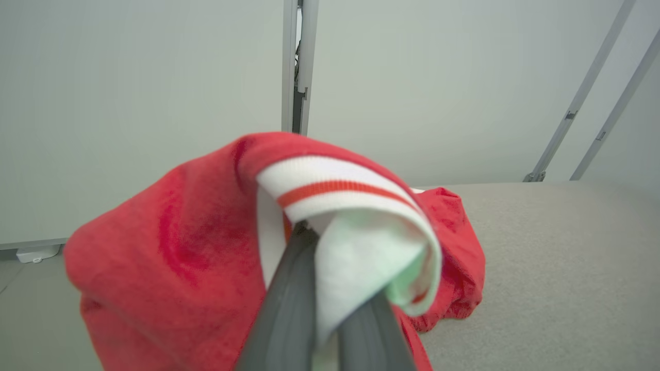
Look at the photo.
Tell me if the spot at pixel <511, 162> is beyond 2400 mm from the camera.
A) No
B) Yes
A)
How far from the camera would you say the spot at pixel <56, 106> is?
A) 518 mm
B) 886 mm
A)
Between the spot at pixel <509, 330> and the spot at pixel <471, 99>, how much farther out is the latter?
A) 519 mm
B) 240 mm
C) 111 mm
A)
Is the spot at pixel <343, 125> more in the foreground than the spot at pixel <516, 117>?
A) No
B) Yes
B)
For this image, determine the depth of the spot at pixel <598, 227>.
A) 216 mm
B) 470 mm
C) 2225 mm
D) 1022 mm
B)
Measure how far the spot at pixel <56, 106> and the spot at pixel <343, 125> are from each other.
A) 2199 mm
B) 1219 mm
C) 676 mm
C)
